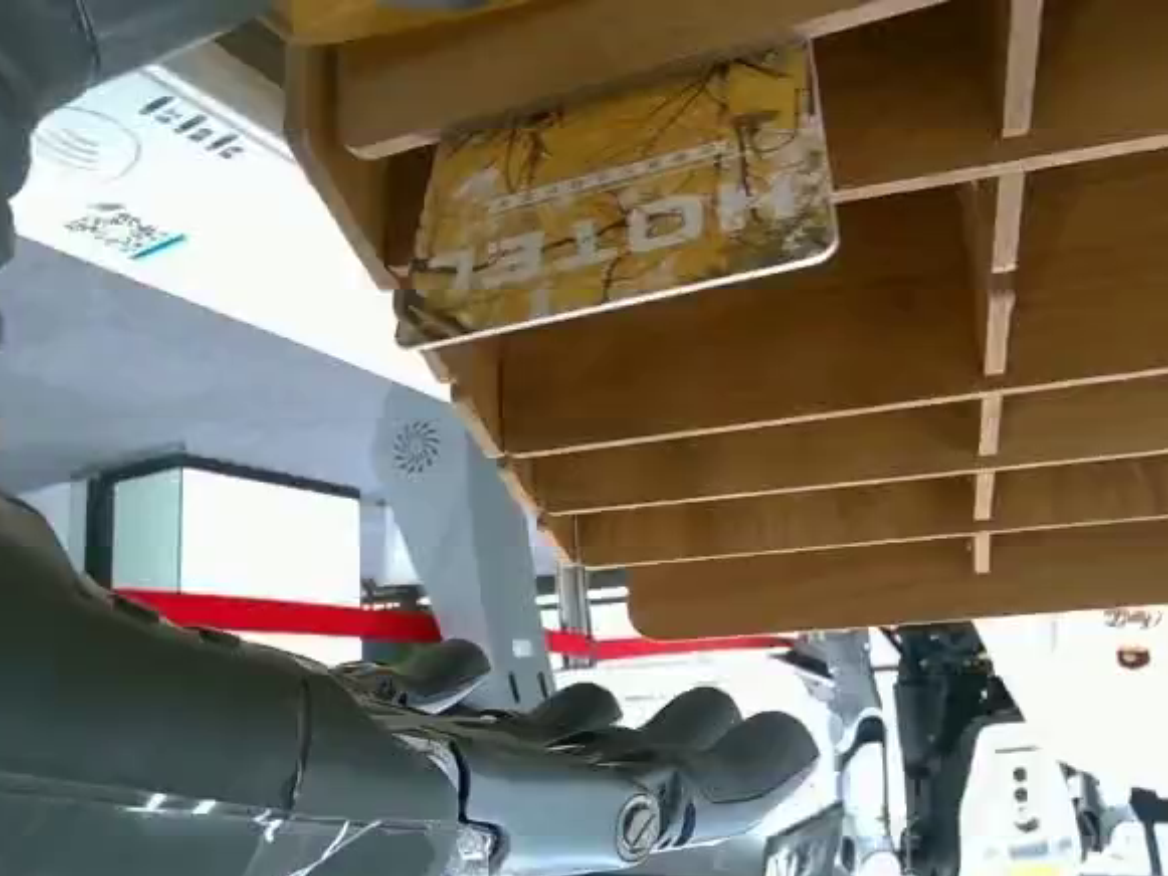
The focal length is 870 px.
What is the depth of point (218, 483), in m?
3.427
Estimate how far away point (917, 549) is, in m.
0.228
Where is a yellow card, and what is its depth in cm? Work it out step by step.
Pixel: (620, 191)
Edges: (412, 241), (826, 148)
Size in the image = √((826 − 412)² + (241 − 148)²) = 424 px
Real size ≈ 5.5 cm
Depth = focal length × real size ÷ size in the image = 870 × 5.5 ÷ 424 = 11.3 cm
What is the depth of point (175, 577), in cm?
319.6
